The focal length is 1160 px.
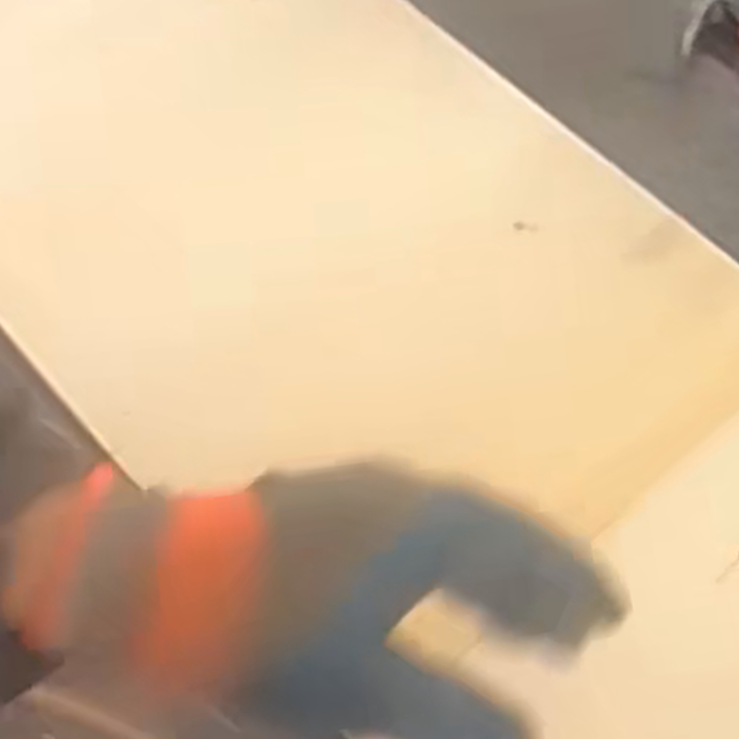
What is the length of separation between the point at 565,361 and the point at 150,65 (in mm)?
361

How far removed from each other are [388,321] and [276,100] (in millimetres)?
179

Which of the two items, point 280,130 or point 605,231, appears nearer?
point 605,231

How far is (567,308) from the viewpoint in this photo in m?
0.66

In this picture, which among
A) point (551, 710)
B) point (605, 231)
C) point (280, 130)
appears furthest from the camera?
point (280, 130)

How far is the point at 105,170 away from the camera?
0.80m

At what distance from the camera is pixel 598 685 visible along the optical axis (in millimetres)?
552

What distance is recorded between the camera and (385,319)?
700 millimetres

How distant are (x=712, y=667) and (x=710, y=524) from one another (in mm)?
73

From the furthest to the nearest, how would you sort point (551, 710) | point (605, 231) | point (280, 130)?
1. point (280, 130)
2. point (605, 231)
3. point (551, 710)

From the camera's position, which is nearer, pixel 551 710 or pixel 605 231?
pixel 551 710

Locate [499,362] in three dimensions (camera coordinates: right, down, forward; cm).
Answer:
(7.6, -0.3, 66.9)

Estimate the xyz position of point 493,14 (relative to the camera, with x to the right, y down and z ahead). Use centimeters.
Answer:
(16.2, -44.7, 150.8)

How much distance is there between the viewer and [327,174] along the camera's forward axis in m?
0.75

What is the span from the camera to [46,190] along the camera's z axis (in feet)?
2.65

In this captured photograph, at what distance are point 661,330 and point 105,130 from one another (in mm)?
401

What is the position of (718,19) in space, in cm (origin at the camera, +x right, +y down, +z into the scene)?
(22.8, -22.7, 75.5)

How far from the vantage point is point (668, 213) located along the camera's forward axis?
666 millimetres

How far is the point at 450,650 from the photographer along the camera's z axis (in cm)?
36.0

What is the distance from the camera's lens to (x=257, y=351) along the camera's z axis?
0.72 metres

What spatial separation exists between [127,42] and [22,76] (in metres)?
0.08

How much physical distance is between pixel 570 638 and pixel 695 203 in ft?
1.24
